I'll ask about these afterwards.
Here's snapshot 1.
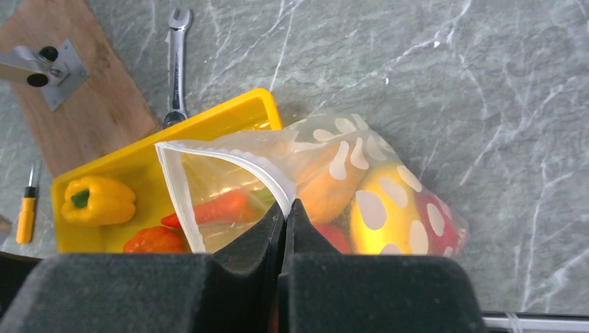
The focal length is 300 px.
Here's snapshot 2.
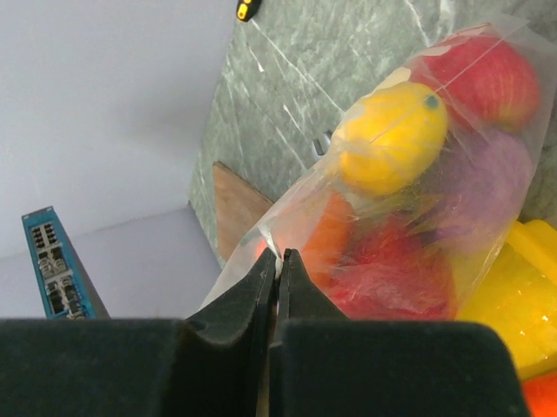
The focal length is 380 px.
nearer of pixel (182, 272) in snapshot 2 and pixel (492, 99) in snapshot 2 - pixel (492, 99) in snapshot 2
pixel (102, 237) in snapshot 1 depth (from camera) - 48.0cm
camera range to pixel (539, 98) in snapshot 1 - 33.5cm
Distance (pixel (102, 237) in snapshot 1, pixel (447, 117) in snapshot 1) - 53.8cm
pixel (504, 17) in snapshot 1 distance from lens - 35.6cm
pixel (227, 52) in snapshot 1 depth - 46.3cm
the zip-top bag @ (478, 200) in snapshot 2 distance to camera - 20.6cm
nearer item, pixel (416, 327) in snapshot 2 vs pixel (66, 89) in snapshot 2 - pixel (416, 327) in snapshot 2
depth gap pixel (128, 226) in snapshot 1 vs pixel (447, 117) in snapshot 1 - 10.9cm
